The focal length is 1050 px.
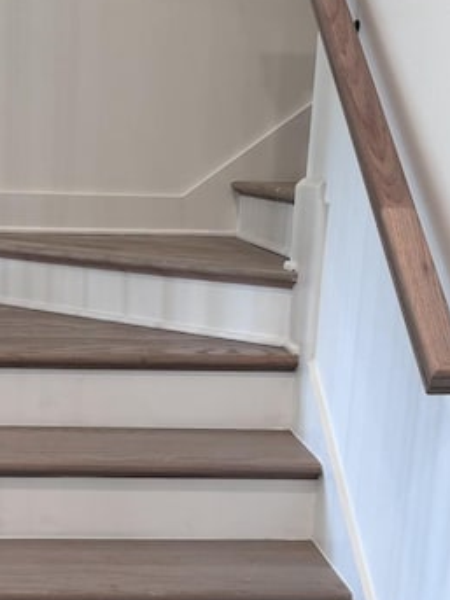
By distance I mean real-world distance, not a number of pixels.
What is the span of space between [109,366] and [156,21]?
1329 millimetres

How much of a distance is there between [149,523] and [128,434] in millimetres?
226

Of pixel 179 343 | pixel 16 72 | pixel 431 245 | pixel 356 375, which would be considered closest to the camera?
pixel 431 245

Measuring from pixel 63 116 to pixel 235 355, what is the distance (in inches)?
47.3

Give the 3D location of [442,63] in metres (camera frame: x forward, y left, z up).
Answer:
(1.69, -0.32, 0.35)

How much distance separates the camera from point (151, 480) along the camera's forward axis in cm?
210

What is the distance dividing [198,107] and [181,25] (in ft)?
0.79

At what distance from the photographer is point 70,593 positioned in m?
1.84

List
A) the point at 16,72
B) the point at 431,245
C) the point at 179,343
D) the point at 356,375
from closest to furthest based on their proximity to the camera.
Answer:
1. the point at 431,245
2. the point at 356,375
3. the point at 179,343
4. the point at 16,72

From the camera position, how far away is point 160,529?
6.96 feet

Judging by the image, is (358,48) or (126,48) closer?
(358,48)

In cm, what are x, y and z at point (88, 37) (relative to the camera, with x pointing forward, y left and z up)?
(318, 41, 77)

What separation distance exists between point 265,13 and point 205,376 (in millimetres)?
1391

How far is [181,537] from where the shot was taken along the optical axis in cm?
213

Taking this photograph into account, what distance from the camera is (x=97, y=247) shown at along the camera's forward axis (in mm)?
2819

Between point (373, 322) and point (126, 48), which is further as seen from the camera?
point (126, 48)

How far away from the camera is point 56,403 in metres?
2.29

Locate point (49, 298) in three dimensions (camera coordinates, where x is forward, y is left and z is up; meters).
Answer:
(2.73, 0.46, 0.01)

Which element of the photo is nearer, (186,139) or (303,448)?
(303,448)

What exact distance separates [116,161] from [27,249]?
60 centimetres

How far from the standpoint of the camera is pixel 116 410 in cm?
231

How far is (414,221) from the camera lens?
1614mm

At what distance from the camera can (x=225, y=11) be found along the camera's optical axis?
10.6 ft
